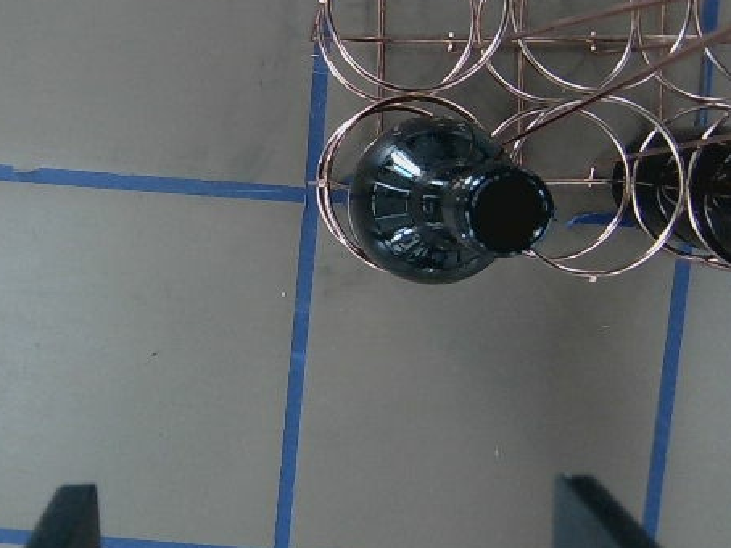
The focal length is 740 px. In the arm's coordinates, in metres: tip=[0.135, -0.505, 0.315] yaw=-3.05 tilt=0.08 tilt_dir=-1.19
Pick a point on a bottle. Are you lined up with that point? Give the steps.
Bottle: at (443, 203)
Spot straight below the gripper: (297, 302)
Offset right in the image ≈ 0.046 m
Offset up in the image ≈ 0.062 m
Image right, in the arm's axes = (cos(yaw), sin(yaw)) = (cos(-3.05), sin(-3.05)) = (-0.996, -0.091)
Image up, in the arm's axes = (-sin(yaw), cos(yaw)) = (0.091, -0.996)
Move = offset right × image right + offset up × image up = 0.046 × (-0.996, -0.091) + 0.062 × (0.091, -0.996) = (-0.040, -0.066) m
Goal = tip + move = (0.135, -0.505) + (-0.040, -0.066) = (0.095, -0.571) m
Length of the move = √((-0.040)² + (-0.066)²) = 0.077 m
Lined up (within 0.02 m)? 0.077 ≥ 0.02, so no
